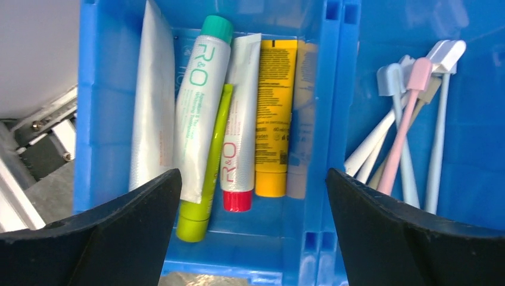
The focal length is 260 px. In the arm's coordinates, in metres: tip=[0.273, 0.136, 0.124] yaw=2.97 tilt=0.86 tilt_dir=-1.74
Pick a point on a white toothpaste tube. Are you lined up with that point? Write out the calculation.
White toothpaste tube: pixel (237, 156)
Where the gripper would land if lowered straight down: (254, 161)
Gap right in the image ~ -0.015 m
Gap up in the image ~ 0.005 m
Image right, in the arm's axes = (cos(yaw), sin(yaw)) = (cos(2.97), sin(2.97)) = (-0.985, 0.171)
Image up, in the arm's axes = (-sin(yaw), cos(yaw)) = (-0.171, -0.985)
Move = gap right * image right + gap up * image up = -0.015 * (-0.985, 0.171) + 0.005 * (-0.171, -0.985) = (0.014, -0.007) m
New position = tip + move = (0.273, 0.136) + (0.014, -0.007) = (0.287, 0.129) m
Distance to move = sqrt(0.014**2 + (-0.007)**2) = 0.016 m
Lined up (within 0.02 m)? 0.016 < 0.02, so yes
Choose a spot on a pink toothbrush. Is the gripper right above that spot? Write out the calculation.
Pink toothbrush: pixel (421, 68)
Where the gripper would land if lowered straight down: (254, 161)
Gap right in the image ~ 0.138 m
Gap up in the image ~ 0.079 m
Image right, in the arm's axes = (cos(yaw), sin(yaw)) = (cos(2.97), sin(2.97)) = (-0.985, 0.171)
Image up, in the arm's axes = (-sin(yaw), cos(yaw)) = (-0.171, -0.985)
Move = gap right * image right + gap up * image up = 0.138 * (-0.985, 0.171) + 0.079 * (-0.171, -0.985) = (-0.149, -0.054) m
New position = tip + move = (0.273, 0.136) + (-0.149, -0.054) = (0.124, 0.082) m
Distance to move = sqrt((-0.149)**2 + (-0.054)**2) = 0.158 m
Lined up (within 0.02 m)? 0.158 >= 0.02, so no
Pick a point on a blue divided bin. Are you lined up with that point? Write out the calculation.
Blue divided bin: pixel (268, 245)
Where the gripper would land if lowered straight down: (254, 161)
Gap right in the image ~ 0.013 m
Gap up in the image ~ -0.082 m
Image right, in the arm's axes = (cos(yaw), sin(yaw)) = (cos(2.97), sin(2.97)) = (-0.985, 0.171)
Image up, in the arm's axes = (-sin(yaw), cos(yaw)) = (-0.171, -0.985)
Move = gap right * image right + gap up * image up = 0.013 * (-0.985, 0.171) + (-0.082) * (-0.171, -0.985) = (0.001, 0.083) m
New position = tip + move = (0.273, 0.136) + (0.001, 0.083) = (0.274, 0.219) m
Distance to move = sqrt(0.001**2 + 0.083**2) = 0.083 m
Lined up (within 0.02 m)? 0.083 >= 0.02, so no
